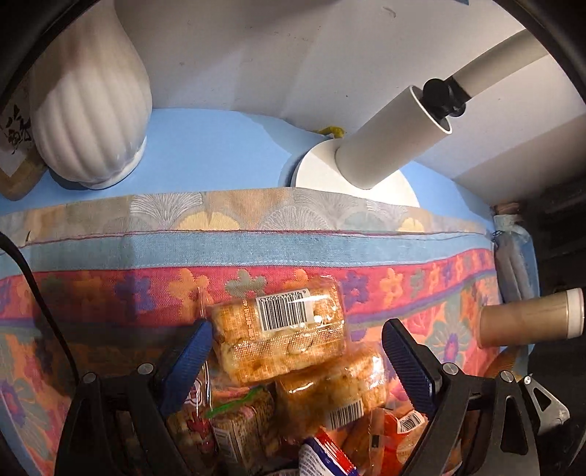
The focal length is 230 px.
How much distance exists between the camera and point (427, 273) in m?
0.195

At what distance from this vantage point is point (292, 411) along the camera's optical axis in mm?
113

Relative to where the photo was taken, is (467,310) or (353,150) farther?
(467,310)

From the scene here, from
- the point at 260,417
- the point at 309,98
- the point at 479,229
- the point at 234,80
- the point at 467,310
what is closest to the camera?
the point at 260,417

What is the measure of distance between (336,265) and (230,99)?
179mm

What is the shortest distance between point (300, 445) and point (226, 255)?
136mm

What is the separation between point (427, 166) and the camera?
0.935ft

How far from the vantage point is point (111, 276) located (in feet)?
0.357

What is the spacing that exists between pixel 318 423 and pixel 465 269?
0.275 metres

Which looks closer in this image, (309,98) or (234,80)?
(234,80)

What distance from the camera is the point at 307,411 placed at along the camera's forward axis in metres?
0.115

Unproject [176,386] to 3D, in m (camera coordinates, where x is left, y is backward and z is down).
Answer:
(0.044, -0.065, 0.047)

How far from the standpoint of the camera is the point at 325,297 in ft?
0.412

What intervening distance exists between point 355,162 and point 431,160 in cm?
19.4

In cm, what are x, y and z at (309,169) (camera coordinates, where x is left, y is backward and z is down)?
(-1.2, -17.8, -7.5)

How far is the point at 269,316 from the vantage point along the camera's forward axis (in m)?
0.112

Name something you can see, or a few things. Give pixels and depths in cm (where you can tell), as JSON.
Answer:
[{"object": "floral cloth", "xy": [110, 293], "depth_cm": 10.7}, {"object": "white ribbed vase", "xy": [92, 110]}, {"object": "brown tumbler", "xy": [527, 322]}]

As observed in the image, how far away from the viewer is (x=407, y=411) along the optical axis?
0.405 feet
